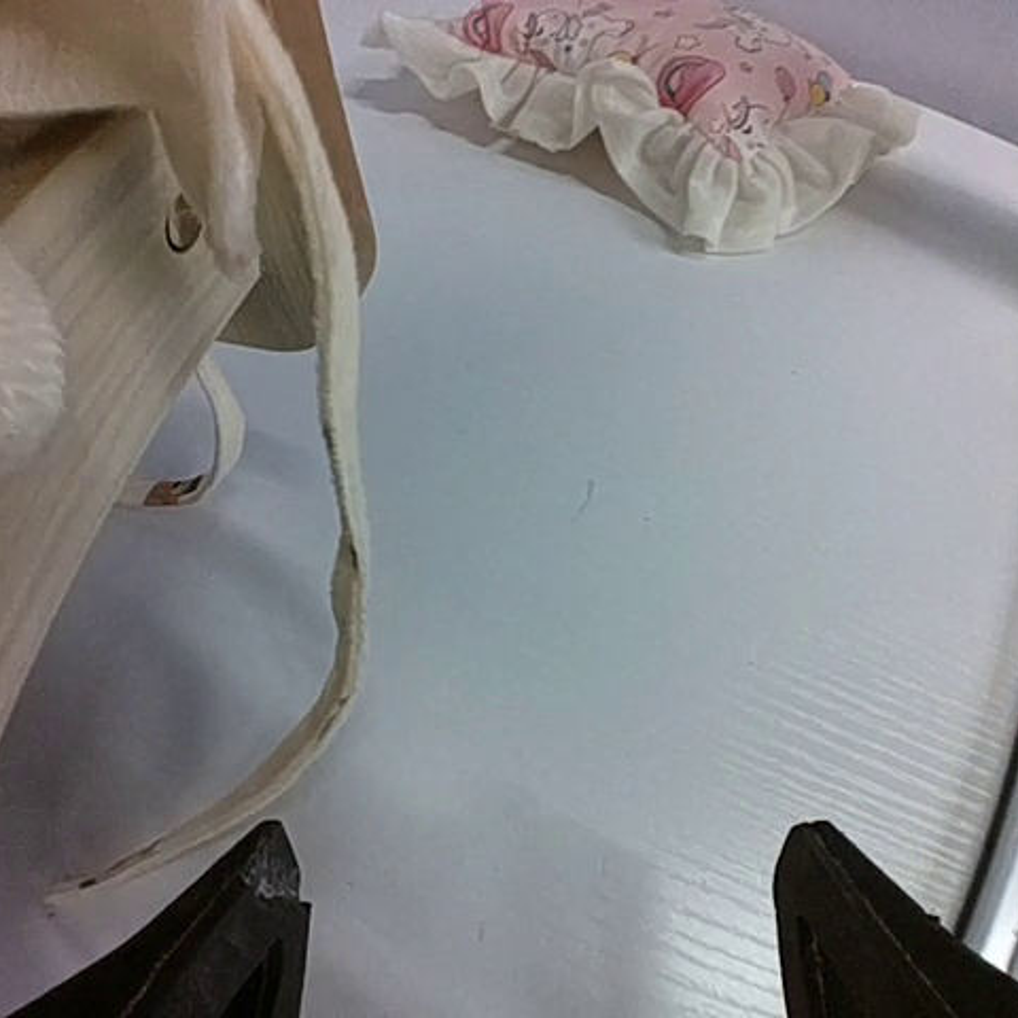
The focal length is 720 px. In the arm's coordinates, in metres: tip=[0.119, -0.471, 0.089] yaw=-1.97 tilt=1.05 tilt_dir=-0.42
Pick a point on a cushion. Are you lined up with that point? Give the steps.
Cushion: pixel (728, 121)
Going straight down, the gripper lands at: (539, 898)
Error right in the image ≈ 0.075 m
Error up in the image ≈ 0.270 m
Image right, in the arm's axes = (cos(yaw), sin(yaw)) = (cos(-1.97), sin(-1.97)) = (-0.389, -0.921)
Image up, in the arm's axes = (-sin(yaw), cos(yaw)) = (0.921, -0.389)
Move = error right × image right + error up × image up = 0.075 × (-0.389, -0.921) + 0.270 × (0.921, -0.389) = (0.219, -0.174) m
Target = tip + move = (0.119, -0.471) + (0.219, -0.174) = (0.338, -0.645) m
Distance to move = √(0.219² + (-0.174)²) = 0.280 m
Lined up (within 0.02 m)? 0.280 ≥ 0.02, so no
